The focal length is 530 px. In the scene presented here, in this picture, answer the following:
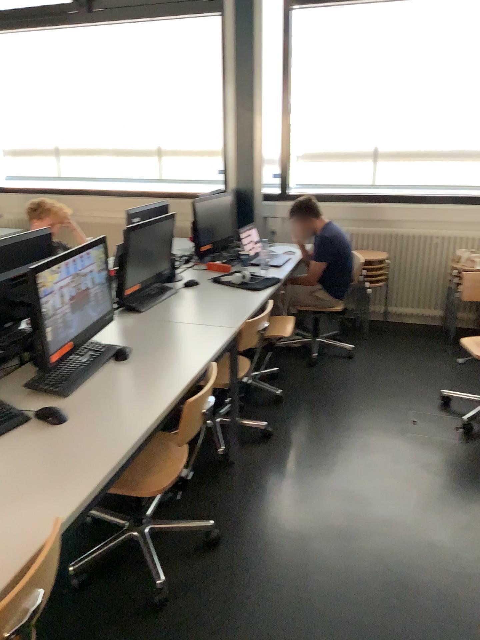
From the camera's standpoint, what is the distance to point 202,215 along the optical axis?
3.80 m

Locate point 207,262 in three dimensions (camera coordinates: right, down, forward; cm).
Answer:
(-22, -35, 368)

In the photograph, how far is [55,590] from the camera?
193 cm

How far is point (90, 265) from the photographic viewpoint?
2.20 metres

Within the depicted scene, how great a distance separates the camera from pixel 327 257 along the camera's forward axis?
3746mm

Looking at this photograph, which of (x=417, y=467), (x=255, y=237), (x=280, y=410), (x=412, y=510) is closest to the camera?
(x=412, y=510)

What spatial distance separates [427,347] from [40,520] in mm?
3588

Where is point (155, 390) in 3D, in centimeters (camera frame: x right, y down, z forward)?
(-30, 28, 192)

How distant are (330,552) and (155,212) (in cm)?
183

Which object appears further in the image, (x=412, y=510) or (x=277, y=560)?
(x=412, y=510)

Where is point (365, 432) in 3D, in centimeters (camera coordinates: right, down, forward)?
(71, 68, 301)

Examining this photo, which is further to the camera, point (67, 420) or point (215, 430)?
point (215, 430)

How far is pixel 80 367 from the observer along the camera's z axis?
2.07m

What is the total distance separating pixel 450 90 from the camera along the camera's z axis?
4297 millimetres

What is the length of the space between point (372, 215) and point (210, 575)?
11.1 ft

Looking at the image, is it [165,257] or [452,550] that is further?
[165,257]

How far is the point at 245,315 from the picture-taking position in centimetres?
271

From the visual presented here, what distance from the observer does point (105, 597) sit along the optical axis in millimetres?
1925

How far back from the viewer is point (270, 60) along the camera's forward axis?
14.3 feet

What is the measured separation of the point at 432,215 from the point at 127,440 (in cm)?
362

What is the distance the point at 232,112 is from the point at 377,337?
7.26ft

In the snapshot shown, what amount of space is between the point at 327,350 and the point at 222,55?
249cm

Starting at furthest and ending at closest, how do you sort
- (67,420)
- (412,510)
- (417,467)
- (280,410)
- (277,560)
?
(280,410) > (417,467) > (412,510) > (277,560) > (67,420)
